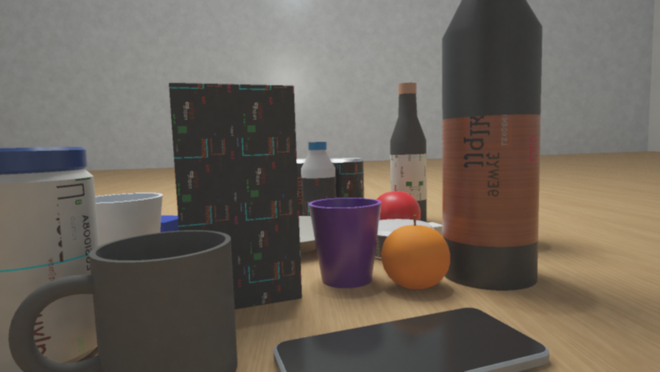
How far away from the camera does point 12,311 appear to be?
23.5 centimetres

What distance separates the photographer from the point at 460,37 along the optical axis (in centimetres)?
36.0

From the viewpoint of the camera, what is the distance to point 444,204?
39.8 centimetres

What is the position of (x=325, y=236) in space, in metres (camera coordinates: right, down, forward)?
(-0.004, 0.047, 0.377)

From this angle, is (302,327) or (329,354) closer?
(329,354)

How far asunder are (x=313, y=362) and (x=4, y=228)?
0.191 meters

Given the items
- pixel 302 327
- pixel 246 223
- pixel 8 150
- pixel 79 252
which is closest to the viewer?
pixel 8 150

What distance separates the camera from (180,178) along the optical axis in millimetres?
316

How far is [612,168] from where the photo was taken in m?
1.724

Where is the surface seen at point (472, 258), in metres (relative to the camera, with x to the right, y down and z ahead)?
(0.130, 0.066, 0.370)

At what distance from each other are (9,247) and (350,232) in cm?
24.4

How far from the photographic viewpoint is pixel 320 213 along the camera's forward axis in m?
0.374

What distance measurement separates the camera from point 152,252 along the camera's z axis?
26.8cm

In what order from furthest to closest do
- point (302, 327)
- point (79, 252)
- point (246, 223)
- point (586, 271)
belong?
point (586, 271), point (246, 223), point (302, 327), point (79, 252)

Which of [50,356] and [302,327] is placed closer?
[50,356]

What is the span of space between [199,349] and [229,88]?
19.6 cm

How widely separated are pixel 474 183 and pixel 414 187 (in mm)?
298

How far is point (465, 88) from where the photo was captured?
36.1 cm

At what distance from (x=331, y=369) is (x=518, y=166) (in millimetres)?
237

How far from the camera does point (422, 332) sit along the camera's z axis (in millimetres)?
270

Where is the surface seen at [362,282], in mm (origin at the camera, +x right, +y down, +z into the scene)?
(30, 91, 384)

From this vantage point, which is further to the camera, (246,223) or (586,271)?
(586,271)

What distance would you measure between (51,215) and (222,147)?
4.91 inches
